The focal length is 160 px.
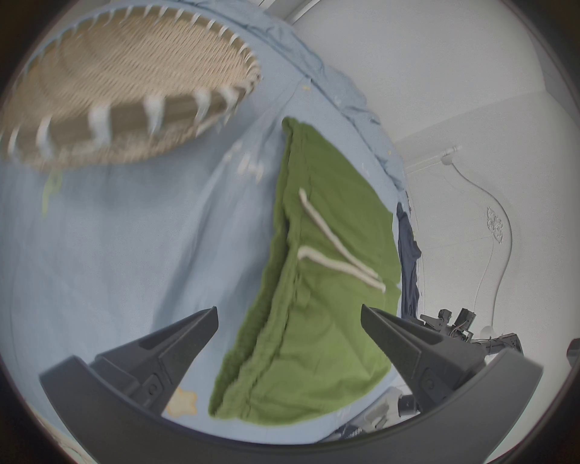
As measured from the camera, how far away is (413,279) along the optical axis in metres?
0.625

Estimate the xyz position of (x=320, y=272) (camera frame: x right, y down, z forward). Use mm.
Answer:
(35, 46, 176)

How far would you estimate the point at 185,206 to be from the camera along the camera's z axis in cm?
11.7

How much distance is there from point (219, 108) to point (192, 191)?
74mm

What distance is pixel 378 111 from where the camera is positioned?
1162 millimetres

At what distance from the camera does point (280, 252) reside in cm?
13.8

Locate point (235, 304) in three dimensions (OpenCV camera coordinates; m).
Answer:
(-0.050, 0.066, 0.131)

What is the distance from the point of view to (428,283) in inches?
27.69

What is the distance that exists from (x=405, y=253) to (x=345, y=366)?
57.2 centimetres

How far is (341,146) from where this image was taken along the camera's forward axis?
36.9 cm

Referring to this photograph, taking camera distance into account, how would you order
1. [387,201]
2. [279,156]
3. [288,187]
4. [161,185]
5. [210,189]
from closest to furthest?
[161,185] < [210,189] < [288,187] < [279,156] < [387,201]

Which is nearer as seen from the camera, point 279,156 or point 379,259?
point 279,156

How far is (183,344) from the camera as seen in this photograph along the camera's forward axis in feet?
0.166

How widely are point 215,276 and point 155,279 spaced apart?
0.160 feet

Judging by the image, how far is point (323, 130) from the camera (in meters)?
0.322

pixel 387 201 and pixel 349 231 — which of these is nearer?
pixel 349 231

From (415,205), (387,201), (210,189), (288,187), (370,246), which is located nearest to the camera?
(210,189)

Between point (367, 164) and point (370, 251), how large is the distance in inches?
14.13

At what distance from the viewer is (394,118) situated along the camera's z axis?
1.169m

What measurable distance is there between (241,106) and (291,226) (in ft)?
0.625

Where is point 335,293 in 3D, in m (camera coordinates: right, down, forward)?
(0.055, 0.075, 0.181)

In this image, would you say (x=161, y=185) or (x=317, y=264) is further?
(x=317, y=264)

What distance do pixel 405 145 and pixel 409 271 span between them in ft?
4.709
